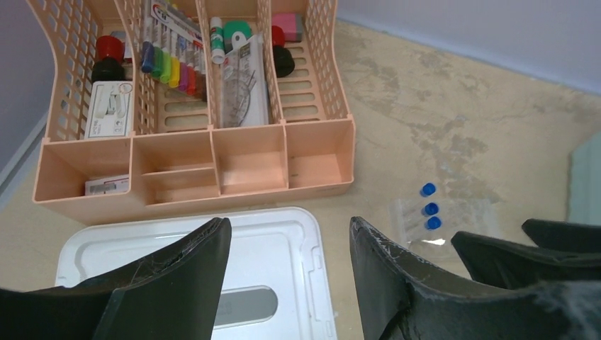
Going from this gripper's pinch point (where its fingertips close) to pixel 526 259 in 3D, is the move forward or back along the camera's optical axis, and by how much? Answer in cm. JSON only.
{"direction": "forward", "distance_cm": 2.3}

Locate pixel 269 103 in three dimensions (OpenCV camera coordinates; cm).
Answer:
(-5.0, -9.8, 43.0)

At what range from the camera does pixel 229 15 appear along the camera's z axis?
0.49m

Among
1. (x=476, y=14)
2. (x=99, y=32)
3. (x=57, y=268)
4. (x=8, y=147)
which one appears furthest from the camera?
(x=476, y=14)

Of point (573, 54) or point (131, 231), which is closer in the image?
point (131, 231)

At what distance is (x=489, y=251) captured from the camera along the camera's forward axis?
0.627ft

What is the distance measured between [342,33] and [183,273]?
538mm

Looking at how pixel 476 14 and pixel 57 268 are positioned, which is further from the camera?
pixel 476 14

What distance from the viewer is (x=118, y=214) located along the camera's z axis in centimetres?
33.6

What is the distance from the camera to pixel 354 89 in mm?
489

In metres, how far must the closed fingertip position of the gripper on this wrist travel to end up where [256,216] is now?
0.23

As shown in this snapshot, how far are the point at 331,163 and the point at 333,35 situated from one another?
0.548 ft

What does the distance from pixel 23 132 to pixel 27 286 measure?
0.21 meters

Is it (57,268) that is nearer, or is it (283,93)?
(57,268)

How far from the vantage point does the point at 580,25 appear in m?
0.49

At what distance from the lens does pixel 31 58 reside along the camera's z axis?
15.60 inches

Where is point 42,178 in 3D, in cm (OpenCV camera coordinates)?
(-25.2, 0.5, 28.8)

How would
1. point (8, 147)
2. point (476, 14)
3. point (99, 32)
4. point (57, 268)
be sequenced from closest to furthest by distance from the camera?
point (57, 268) → point (8, 147) → point (99, 32) → point (476, 14)

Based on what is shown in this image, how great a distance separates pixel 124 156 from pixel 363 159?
0.30 metres

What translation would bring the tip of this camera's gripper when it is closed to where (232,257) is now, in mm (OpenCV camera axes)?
(-76, 72, 201)

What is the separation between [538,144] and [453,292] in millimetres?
564

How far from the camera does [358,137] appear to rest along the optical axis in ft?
1.49

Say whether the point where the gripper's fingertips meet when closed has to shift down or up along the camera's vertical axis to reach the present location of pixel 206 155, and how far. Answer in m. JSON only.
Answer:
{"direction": "up", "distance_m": 0.046}

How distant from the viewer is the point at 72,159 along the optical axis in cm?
32.7

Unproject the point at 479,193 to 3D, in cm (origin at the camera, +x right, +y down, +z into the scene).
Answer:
(25.5, 2.9, 44.3)

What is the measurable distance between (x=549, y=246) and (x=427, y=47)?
0.44 m

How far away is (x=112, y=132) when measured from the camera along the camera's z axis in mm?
362
